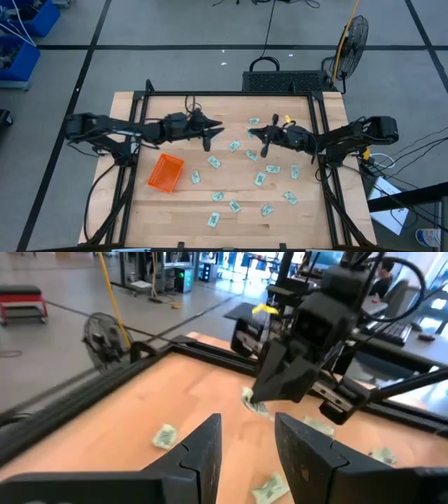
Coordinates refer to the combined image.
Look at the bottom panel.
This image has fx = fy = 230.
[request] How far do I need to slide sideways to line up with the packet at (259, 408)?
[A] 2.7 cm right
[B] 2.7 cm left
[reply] A
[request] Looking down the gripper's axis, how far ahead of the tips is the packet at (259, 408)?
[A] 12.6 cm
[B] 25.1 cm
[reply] A
